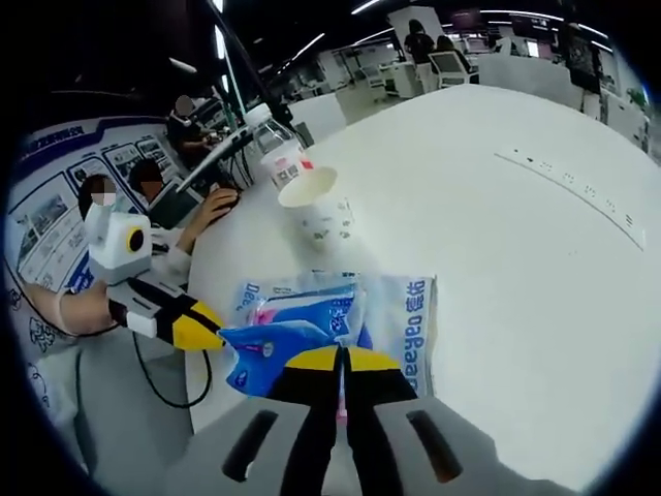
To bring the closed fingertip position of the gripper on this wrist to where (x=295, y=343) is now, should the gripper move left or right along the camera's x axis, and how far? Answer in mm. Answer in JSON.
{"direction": "left", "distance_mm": 46}

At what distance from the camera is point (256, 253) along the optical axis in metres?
0.313

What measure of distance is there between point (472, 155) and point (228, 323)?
424 millimetres

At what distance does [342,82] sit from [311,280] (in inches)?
213.13

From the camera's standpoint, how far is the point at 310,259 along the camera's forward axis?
0.257 meters

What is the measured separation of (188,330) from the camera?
0.143 m

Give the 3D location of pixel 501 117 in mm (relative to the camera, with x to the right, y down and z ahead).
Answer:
(370, -309, 325)

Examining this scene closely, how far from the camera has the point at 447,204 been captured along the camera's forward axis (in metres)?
0.228

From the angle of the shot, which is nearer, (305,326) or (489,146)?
(305,326)

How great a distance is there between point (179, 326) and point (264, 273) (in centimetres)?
14.5

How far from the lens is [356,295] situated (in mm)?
173

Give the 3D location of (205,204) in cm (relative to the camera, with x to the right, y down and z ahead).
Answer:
(-34.8, -12.3, 47.3)

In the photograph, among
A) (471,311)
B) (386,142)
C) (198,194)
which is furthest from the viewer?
(198,194)

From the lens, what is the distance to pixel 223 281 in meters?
0.305

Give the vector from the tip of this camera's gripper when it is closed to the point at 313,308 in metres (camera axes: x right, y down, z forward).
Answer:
(-0.034, -0.008, 0.051)

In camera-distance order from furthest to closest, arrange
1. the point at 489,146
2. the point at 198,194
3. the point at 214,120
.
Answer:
1. the point at 214,120
2. the point at 198,194
3. the point at 489,146

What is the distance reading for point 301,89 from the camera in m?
3.877

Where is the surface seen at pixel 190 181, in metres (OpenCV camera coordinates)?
(-0.361, -0.170, 0.414)

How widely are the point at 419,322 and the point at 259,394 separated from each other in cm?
13.3

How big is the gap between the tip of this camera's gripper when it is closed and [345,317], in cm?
3.1

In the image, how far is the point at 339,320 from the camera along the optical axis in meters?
0.159

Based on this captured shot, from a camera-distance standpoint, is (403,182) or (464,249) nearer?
(464,249)

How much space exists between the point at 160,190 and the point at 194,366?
1.342 meters

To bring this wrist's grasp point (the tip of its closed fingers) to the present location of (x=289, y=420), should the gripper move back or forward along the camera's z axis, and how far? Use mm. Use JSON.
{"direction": "back", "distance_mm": 79}

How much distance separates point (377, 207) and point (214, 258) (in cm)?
31.2

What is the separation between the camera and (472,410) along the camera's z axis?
9.8cm

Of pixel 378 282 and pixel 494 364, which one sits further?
pixel 378 282
